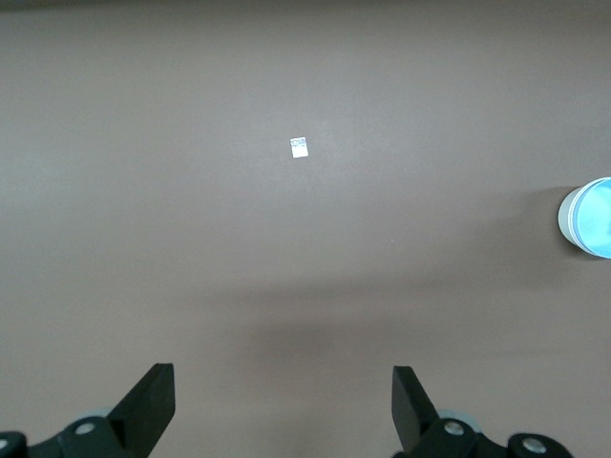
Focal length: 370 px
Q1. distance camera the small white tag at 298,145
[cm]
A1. about 58.7 centimeters

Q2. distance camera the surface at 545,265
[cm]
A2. about 59.5 centimeters

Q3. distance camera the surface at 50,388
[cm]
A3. about 64.9 centimeters

